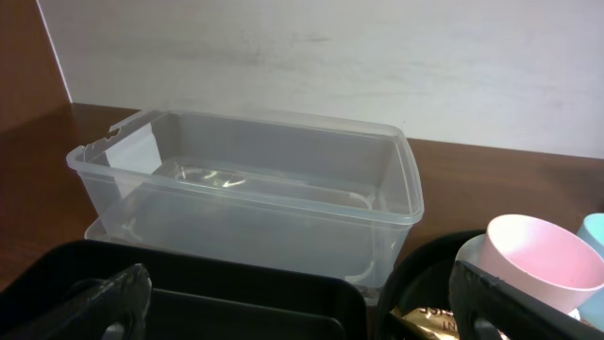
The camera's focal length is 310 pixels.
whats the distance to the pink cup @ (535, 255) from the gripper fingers approximately 27.2 centimeters
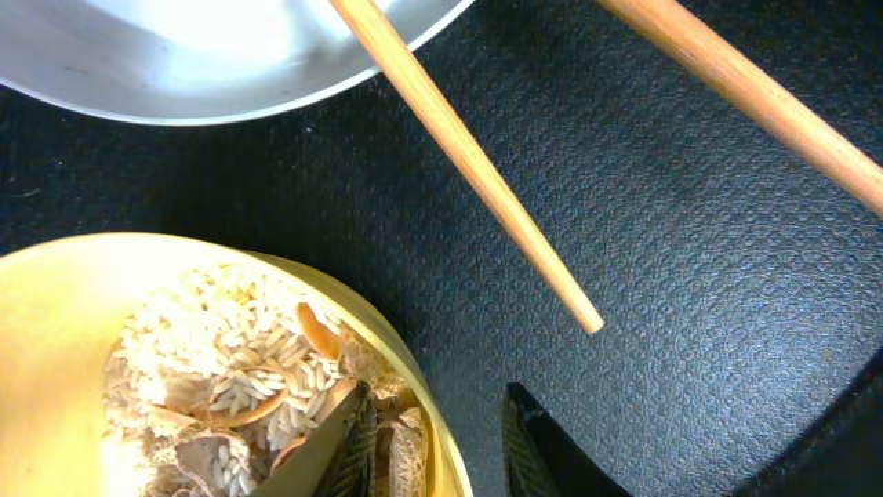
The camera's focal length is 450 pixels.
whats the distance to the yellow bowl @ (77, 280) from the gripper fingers approximately 8.2 centimeters
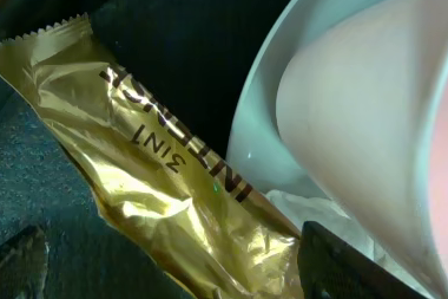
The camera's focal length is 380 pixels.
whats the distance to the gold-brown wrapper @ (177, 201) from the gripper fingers approximately 1.6 centimeters
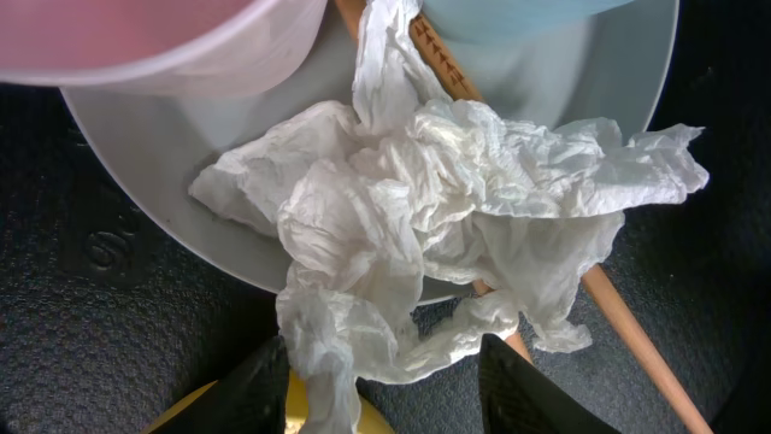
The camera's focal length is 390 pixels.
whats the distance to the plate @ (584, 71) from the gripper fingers approximately 12.5 centimeters
